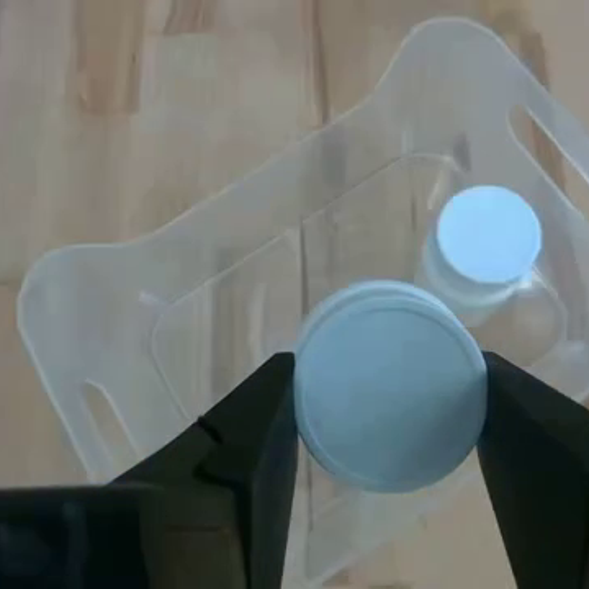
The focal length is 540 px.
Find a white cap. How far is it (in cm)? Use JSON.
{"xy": [488, 226], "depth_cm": 18.6}
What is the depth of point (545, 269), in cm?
25.6
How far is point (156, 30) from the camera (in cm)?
30.4
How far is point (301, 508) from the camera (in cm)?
23.6
